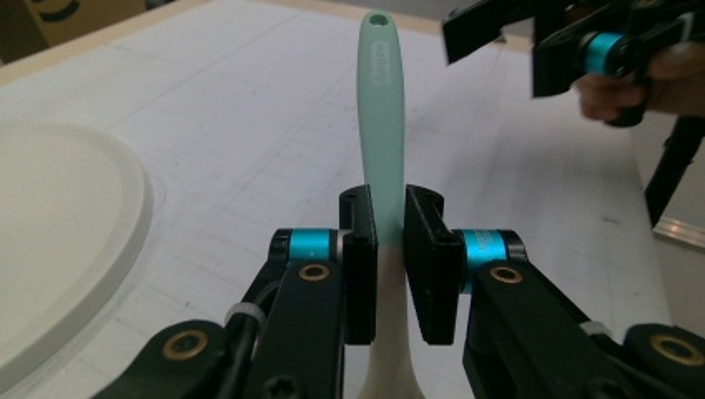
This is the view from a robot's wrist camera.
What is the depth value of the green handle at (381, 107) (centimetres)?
11.2
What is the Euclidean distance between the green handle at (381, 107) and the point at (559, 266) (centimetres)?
14.9
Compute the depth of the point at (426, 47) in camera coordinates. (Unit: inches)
15.7
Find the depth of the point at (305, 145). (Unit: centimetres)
26.4
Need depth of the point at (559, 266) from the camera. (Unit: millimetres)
196
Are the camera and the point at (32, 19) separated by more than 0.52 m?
yes
